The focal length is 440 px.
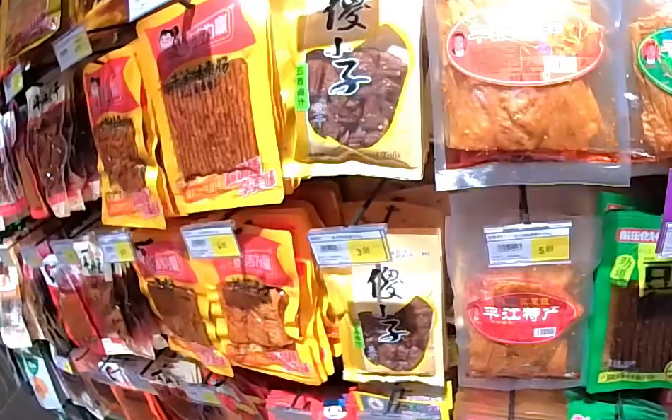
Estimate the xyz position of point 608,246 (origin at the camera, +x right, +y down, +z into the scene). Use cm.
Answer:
(29.2, 3.4, 40.3)

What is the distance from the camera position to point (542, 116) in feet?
1.071

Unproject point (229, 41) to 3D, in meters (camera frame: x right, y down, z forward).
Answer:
(-0.127, -0.185, 0.450)

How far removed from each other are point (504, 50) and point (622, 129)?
12.3cm

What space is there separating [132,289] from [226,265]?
0.842 ft

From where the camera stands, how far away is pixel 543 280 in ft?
1.481

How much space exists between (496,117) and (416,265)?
0.238 metres

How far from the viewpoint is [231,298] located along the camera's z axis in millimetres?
616

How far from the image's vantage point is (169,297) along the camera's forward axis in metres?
0.689

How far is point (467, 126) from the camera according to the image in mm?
364

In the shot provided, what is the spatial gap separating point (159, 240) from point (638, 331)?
68.6 cm

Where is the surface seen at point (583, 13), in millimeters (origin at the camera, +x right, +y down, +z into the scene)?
(187, -173, 292)

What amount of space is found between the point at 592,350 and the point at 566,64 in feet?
1.193

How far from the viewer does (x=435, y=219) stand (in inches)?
22.28

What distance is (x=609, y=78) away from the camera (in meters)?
0.302

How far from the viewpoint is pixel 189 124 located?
49.9 centimetres

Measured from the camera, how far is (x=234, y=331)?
62.6cm
